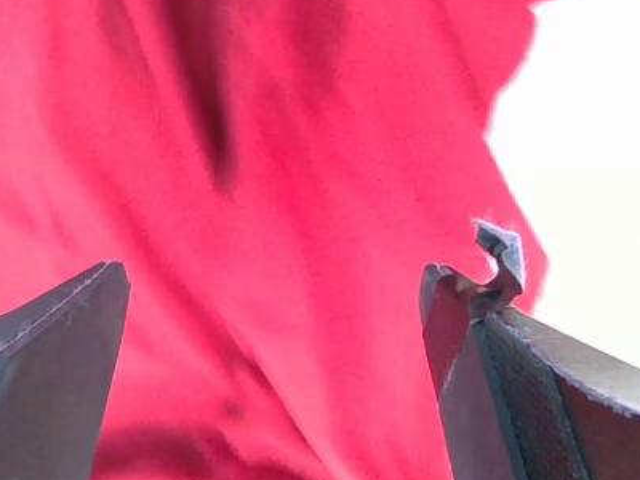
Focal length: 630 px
pixel 292,376 depth (from camera) (metres): 0.251
how much farther pixel 124,450 is than pixel 509,428 (metres): 0.172
real distance pixel 292,376 to pixel 304,196 (metres): 0.078
farther of pixel 304,196 and pixel 26,354: pixel 304,196
Euclidean distance pixel 124,450 to pixel 509,428 (metres): 0.216
nearer item, pixel 45,151 vs pixel 471,296: pixel 471,296
